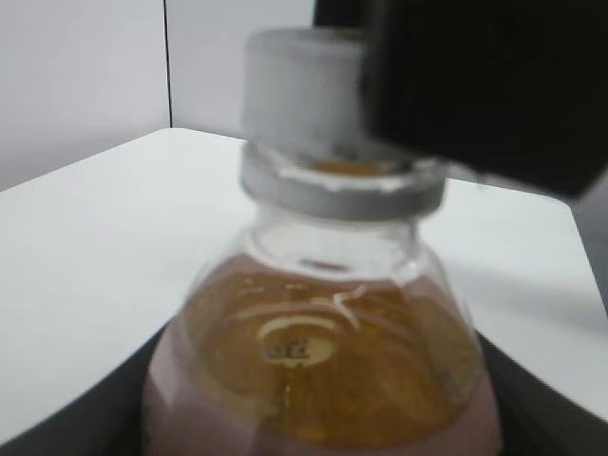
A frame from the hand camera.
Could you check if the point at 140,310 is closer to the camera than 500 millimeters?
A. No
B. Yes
B
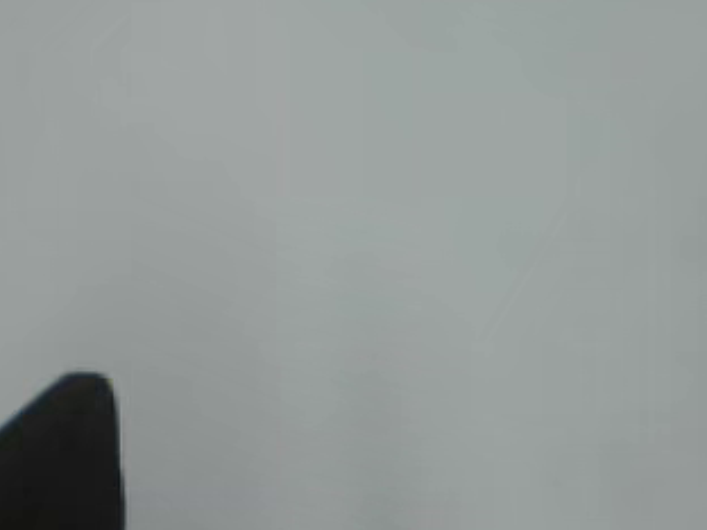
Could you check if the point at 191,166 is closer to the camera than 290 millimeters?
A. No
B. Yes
A
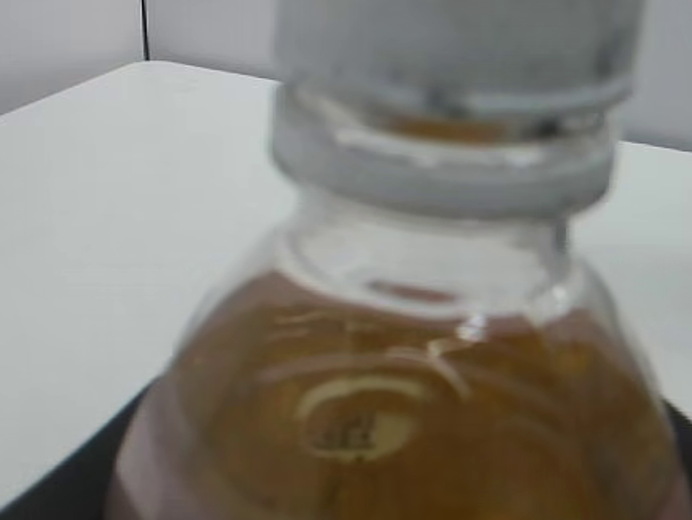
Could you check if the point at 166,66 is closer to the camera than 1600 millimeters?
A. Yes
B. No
A
